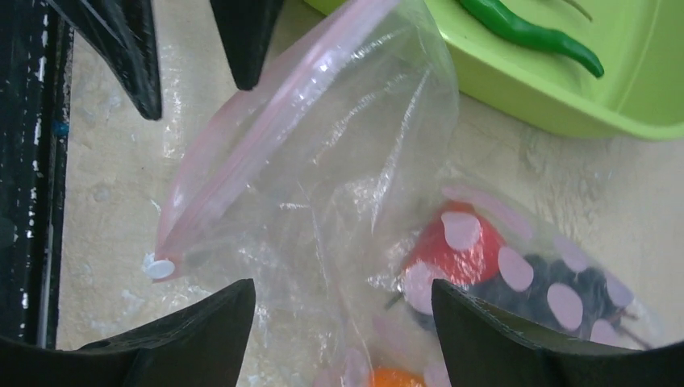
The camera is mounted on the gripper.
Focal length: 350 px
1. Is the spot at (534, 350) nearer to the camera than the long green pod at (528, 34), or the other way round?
Of the two, the long green pod at (528, 34) and the spot at (534, 350), the one nearest the camera is the spot at (534, 350).
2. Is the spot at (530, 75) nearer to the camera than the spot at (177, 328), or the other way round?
Of the two, the spot at (177, 328) and the spot at (530, 75), the one nearest the camera is the spot at (177, 328).
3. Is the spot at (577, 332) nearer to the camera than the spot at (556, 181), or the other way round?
Of the two, the spot at (556, 181) and the spot at (577, 332), the one nearest the camera is the spot at (577, 332).
